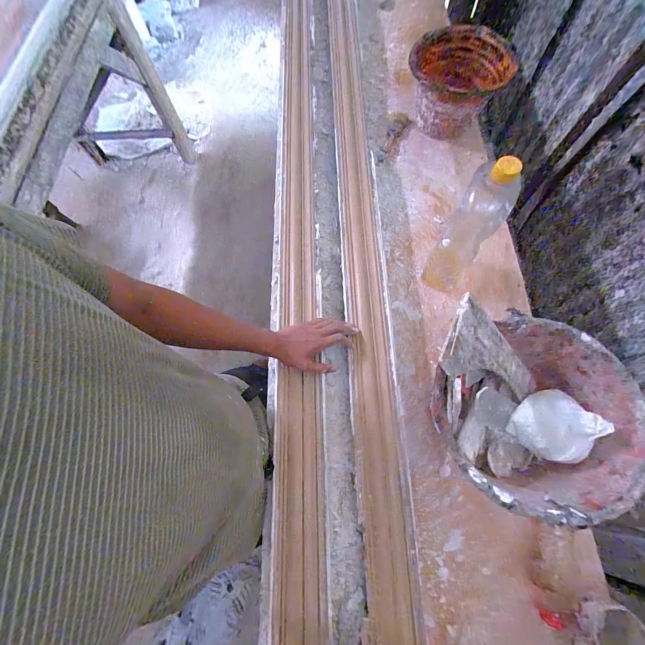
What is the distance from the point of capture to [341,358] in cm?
62.7

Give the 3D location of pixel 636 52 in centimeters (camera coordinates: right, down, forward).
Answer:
(85.3, -73.3, 77.8)

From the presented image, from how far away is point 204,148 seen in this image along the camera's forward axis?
6.462 feet

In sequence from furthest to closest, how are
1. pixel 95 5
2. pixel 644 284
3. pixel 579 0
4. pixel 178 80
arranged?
pixel 178 80 → pixel 95 5 → pixel 579 0 → pixel 644 284

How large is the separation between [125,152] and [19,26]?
72.6 cm

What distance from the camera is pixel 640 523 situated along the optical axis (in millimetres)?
577

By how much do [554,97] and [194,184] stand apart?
6.536 ft

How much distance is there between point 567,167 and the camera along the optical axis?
1.029 meters

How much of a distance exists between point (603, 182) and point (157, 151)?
7.592ft

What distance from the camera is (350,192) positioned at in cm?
74.2

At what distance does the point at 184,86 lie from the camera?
6.948ft

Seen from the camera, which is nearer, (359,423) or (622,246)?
(359,423)

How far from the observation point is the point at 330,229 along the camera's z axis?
74.6 centimetres

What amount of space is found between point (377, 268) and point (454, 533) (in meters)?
0.541

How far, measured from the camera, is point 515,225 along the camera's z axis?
126.6cm

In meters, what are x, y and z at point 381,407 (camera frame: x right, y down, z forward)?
(0.116, 0.167, 0.560)

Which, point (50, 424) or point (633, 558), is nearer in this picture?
point (50, 424)

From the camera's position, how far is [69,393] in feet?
0.876

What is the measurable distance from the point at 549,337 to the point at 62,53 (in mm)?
1766

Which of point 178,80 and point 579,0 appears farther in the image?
point 178,80

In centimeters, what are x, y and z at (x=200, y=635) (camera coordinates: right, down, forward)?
(-36.5, 93.9, 85.7)

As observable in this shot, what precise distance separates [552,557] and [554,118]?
4.746 ft

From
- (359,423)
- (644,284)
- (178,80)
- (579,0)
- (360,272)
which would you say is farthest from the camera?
(178,80)
